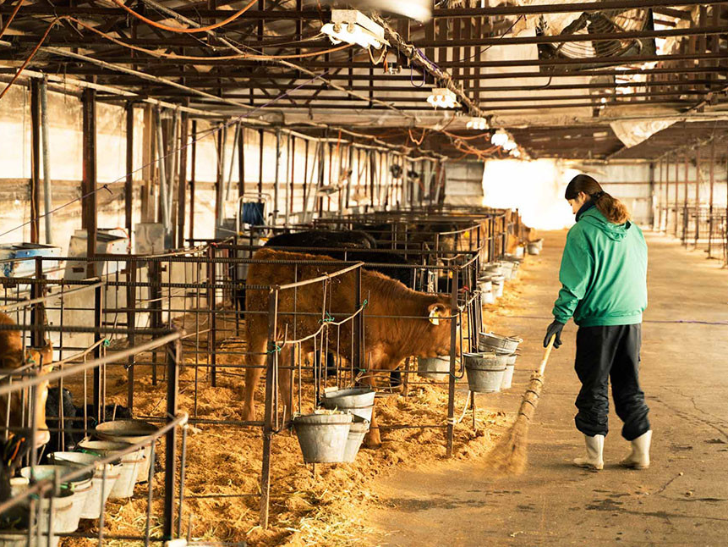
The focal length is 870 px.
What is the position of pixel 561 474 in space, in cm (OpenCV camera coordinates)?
(153, 156, 683)

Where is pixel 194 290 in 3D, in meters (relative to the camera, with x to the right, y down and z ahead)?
(-2.43, 0.24, 12.48)

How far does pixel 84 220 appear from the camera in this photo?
12.0 metres

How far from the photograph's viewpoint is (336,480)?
6458 mm

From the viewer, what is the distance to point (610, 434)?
799 centimetres

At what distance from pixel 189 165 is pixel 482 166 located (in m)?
33.4

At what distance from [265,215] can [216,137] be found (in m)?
2.25

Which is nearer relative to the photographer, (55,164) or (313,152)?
(55,164)

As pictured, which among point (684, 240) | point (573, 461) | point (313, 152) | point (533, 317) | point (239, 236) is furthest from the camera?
point (684, 240)

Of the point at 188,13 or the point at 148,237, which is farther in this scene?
the point at 148,237

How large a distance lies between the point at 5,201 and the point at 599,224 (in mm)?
7130

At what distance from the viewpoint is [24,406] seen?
171 inches

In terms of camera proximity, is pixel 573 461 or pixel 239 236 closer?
pixel 573 461

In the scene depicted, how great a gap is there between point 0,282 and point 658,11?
29.1 ft

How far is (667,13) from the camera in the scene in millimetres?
11867

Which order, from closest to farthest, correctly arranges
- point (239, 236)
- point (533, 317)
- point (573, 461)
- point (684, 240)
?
1. point (573, 461)
2. point (239, 236)
3. point (533, 317)
4. point (684, 240)

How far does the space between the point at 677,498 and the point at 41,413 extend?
14.4 ft

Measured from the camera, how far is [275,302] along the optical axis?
18.3 ft

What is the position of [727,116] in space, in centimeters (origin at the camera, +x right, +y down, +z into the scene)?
(595, -257, 1444)

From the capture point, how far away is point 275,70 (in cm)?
1312

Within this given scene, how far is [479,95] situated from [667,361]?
17.1 feet

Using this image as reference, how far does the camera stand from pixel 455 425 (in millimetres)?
8189

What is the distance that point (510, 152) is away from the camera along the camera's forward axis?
2840cm
